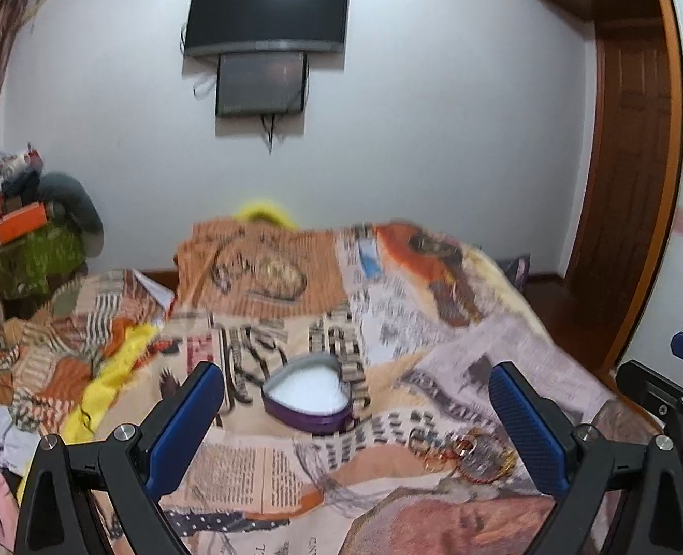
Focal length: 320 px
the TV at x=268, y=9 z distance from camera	101 cm.
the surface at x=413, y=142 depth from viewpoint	146 cm.
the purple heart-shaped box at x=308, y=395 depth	34 cm.
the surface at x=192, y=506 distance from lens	20 cm.
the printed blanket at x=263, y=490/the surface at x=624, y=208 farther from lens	The surface at x=624, y=208.
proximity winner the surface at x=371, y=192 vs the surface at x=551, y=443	The surface at x=551, y=443.
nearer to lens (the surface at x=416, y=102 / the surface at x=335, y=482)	The surface at x=335, y=482.
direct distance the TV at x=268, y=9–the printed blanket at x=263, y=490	161 cm.
